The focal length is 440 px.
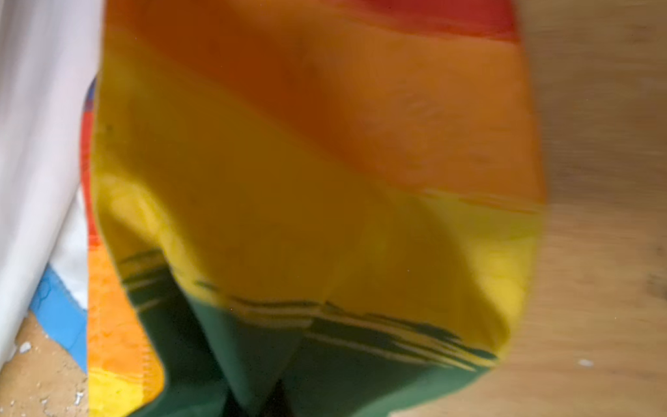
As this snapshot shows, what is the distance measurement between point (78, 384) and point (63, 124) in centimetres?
11.8

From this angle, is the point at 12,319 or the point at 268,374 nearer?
the point at 268,374

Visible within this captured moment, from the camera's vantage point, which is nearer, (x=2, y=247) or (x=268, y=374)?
(x=268, y=374)

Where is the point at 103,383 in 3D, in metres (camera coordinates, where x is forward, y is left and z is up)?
(0.191, 0.105, -0.074)

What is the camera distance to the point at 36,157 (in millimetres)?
172

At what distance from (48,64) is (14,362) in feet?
0.455

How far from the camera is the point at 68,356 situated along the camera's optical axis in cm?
20.0

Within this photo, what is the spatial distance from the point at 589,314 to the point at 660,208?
0.154ft

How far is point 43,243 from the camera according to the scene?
0.588 ft

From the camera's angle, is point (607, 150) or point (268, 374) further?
point (607, 150)

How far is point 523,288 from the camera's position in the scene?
199 mm

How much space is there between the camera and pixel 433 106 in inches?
7.30

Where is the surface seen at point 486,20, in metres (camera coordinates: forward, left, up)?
(0.187, -0.061, 0.073)

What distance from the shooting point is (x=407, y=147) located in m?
0.185

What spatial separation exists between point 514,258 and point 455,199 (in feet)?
0.106

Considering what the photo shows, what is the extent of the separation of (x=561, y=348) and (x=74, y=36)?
23.7 centimetres

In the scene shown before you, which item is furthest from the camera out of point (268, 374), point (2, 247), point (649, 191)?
point (649, 191)

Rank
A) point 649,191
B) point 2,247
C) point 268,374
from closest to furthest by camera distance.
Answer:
point 268,374
point 2,247
point 649,191

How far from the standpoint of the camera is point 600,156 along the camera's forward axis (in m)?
0.197

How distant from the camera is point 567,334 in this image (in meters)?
0.201

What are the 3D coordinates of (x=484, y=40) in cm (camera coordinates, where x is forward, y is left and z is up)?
(18.7, -6.0, 6.5)

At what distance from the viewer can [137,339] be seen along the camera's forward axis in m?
0.187

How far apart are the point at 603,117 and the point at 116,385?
0.231m
